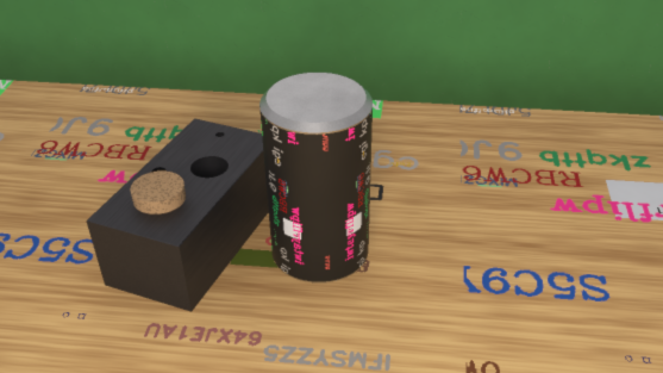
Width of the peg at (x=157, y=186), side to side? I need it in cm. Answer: 3.3
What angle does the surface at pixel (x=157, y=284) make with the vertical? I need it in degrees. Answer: 0
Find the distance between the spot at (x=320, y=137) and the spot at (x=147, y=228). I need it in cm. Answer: 12.1
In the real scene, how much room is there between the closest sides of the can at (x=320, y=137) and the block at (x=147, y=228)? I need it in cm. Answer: 2.0
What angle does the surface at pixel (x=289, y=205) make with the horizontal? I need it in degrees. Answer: 90
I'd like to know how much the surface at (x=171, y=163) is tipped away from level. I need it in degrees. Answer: 1
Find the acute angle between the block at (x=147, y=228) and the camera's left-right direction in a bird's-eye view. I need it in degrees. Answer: 67
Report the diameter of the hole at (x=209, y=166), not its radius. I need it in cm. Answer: 2.5
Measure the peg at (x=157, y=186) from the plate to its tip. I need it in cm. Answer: 0.9
